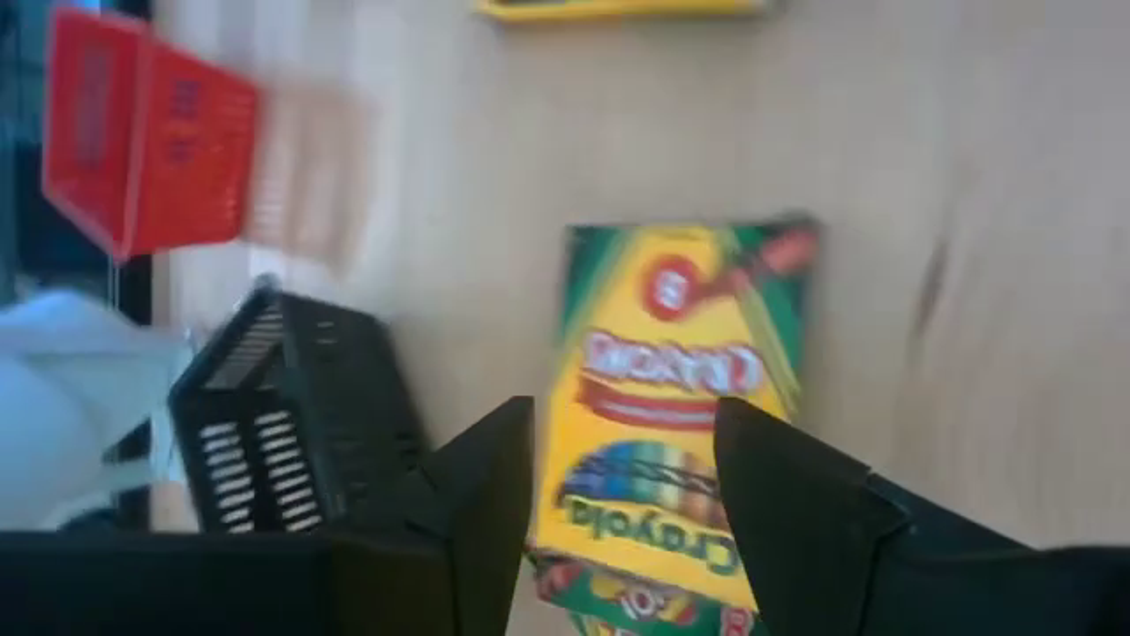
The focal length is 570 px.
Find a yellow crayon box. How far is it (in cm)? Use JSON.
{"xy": [680, 334], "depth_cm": 15.2}
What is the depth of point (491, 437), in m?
0.085
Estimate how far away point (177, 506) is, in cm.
40.3
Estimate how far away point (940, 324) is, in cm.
13.1
